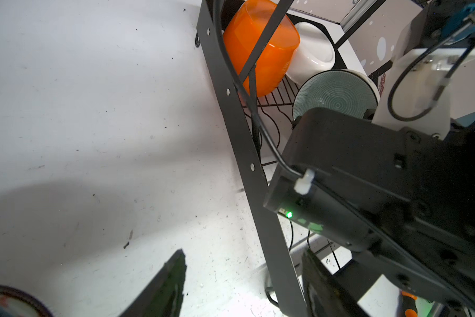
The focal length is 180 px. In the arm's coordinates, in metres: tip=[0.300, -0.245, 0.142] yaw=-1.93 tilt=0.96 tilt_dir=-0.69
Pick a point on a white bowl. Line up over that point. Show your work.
White bowl: pixel (312, 61)
Going straight down, the gripper lands at: (192, 249)
Offset right in the picture ≈ 0.164 m
Offset up in the picture ≈ 0.273 m
Picture right, in the arm's axes = (cos(yaw), sin(yaw)) = (cos(-1.93), sin(-1.93)) = (-0.352, -0.936)
Picture up, in the arm's axes = (-sin(yaw), cos(yaw)) = (0.936, -0.352)
Move = offset right × picture right + offset up × picture up = 0.164 × (-0.352, -0.936) + 0.273 × (0.936, -0.352) = (0.198, -0.250) m
Goal = tip + move = (0.300, -0.245) + (0.198, -0.250) = (0.498, -0.495) m
Length of the move = √(0.198² + (-0.250)²) = 0.319 m
Already lined up (within 0.02 m)? 0.319 ≥ 0.02, so no
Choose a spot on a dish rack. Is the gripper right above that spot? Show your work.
Dish rack: pixel (252, 154)
Going straight down, the gripper lands at: (192, 249)
Offset right in the picture ≈ 0.045 m
Offset up in the picture ≈ 0.090 m
Picture right, in the arm's axes = (cos(yaw), sin(yaw)) = (cos(-1.93), sin(-1.93)) = (-0.352, -0.936)
Picture up, in the arm's axes = (-sin(yaw), cos(yaw)) = (0.936, -0.352)
Move = offset right × picture right + offset up × picture up = 0.045 × (-0.352, -0.936) + 0.090 × (0.936, -0.352) = (0.068, -0.074) m
Goal = tip + move = (0.300, -0.245) + (0.068, -0.074) = (0.368, -0.319) m
Length of the move = √(0.068² + (-0.074)²) = 0.100 m
Lined up (within 0.02 m)? 0.100 ≥ 0.02, so no
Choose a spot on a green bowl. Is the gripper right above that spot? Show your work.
Green bowl: pixel (337, 90)
Going straight down, the gripper lands at: (192, 249)
Offset right in the picture ≈ 0.168 m
Offset up in the picture ≈ 0.191 m
Picture right, in the arm's axes = (cos(yaw), sin(yaw)) = (cos(-1.93), sin(-1.93)) = (-0.352, -0.936)
Picture up, in the arm's axes = (-sin(yaw), cos(yaw)) = (0.936, -0.352)
Move = offset right × picture right + offset up × picture up = 0.168 × (-0.352, -0.936) + 0.191 × (0.936, -0.352) = (0.120, -0.224) m
Goal = tip + move = (0.300, -0.245) + (0.120, -0.224) = (0.420, -0.469) m
Length of the move = √(0.120² + (-0.224)²) = 0.254 m
Lined up (within 0.02 m)? 0.254 ≥ 0.02, so no
